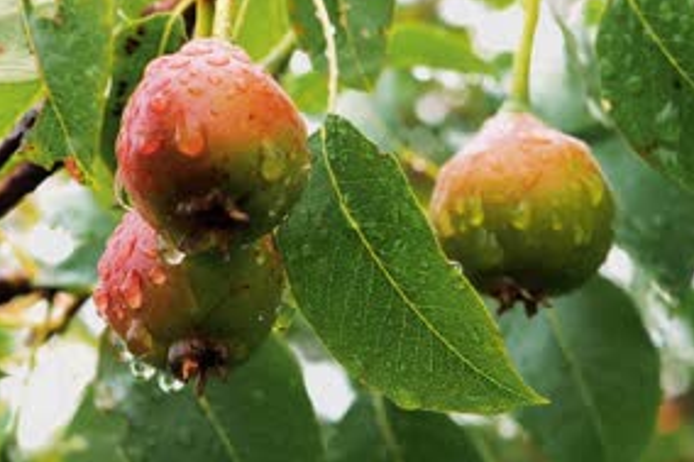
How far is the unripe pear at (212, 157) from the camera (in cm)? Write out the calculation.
Endpoints: (209, 37), (209, 248)
Physical size ≈ 3.6 cm
Apparent size = 248 - 37 = 211 px
Focal length ≈ 2400 px
Depth = focal length × physical size / apparent size = 2400 × 3.6 / 211 = 40.9 cm
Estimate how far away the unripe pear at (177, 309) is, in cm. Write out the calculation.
Endpoints: (95, 286), (277, 318)
Physical size ≈ 3.3 cm
Apparent size = √((277 - 95)² + (318 - 286)²) = 185 px
Depth = focal length × physical size / apparent size = 2400 × 3.3 / 185 = 42.8 cm
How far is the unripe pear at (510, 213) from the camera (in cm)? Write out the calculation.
Endpoints: (461, 147), (592, 278)
Physical size ≈ 3.7 cm
Apparent size = √((592 - 461)² + (278 - 147)²) = 185 px
Depth = focal length × physical size / apparent size = 2400 × 3.7 / 185 = 48.0 cm
